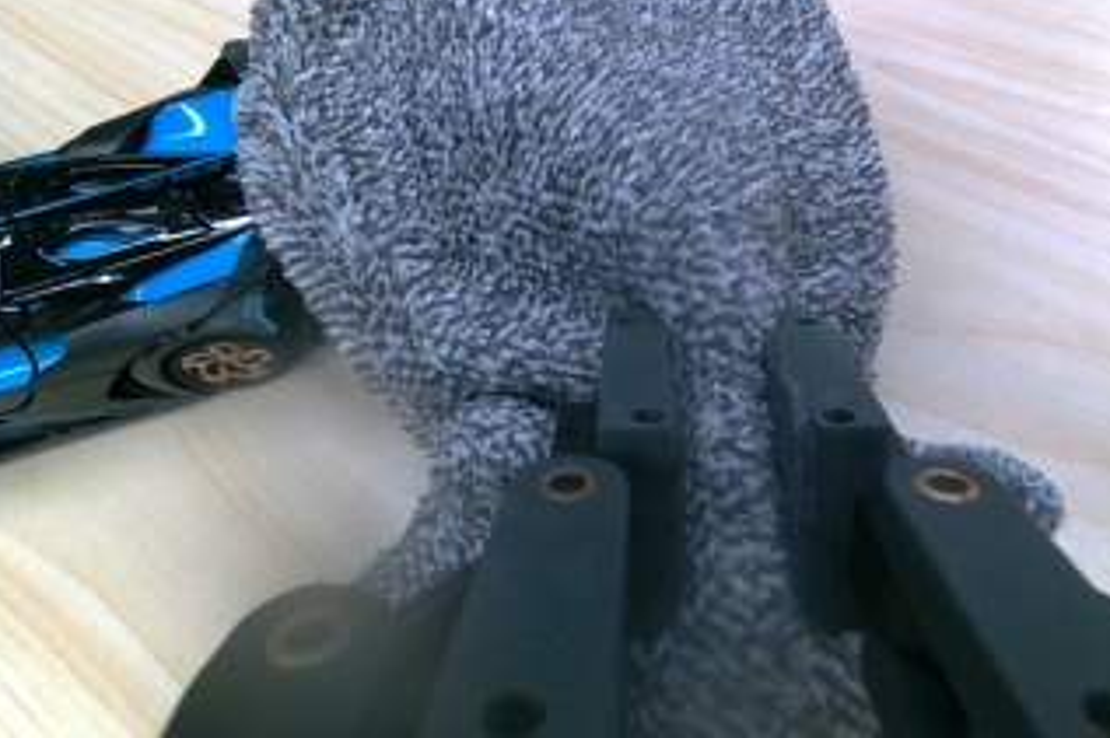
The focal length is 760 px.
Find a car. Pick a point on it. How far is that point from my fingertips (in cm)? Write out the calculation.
Where the fingertips would meet: pixel (703, 361), depth ≈ 11.2 cm
Car: pixel (61, 281), depth ≈ 14.6 cm
Forward = object depth - fingertip depth = 14.6 - 11.2 = 3.4 cm
Right of the fingertips ≈ -12.1 cm
Down from the fingertips ≈ -1.3 cm
Total distance = √(forward² + right² + down²) = √(3.4² + (-12.1)² + (-1.3)²) = 12.6 cm
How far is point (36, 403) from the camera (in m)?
0.149
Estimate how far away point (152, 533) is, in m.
0.151
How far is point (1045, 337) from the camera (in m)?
0.150
